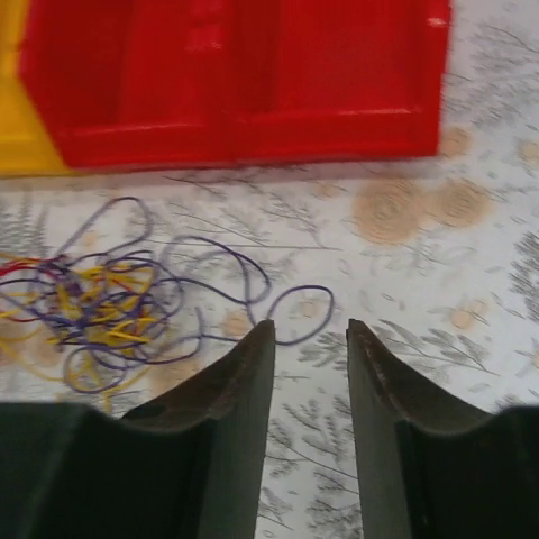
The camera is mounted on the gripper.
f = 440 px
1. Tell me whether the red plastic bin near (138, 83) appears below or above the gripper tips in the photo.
above
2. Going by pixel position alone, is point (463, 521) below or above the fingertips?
below
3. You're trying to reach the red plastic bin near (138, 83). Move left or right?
left
